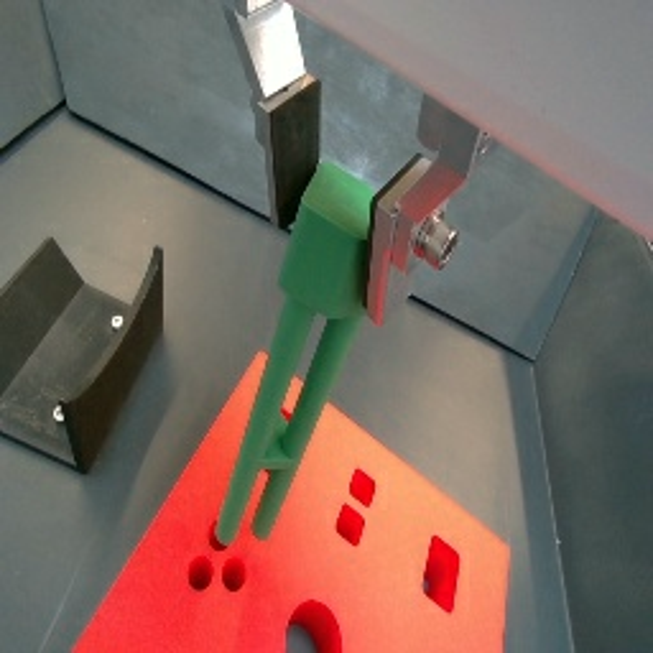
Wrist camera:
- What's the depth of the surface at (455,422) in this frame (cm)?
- ~41.9 cm
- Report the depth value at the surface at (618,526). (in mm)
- ~344 mm
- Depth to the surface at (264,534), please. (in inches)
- ~8.7 in
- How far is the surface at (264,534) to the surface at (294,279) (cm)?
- ~13.2 cm
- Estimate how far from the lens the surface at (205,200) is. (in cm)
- ~47.7 cm
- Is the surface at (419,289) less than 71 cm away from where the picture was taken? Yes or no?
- Yes
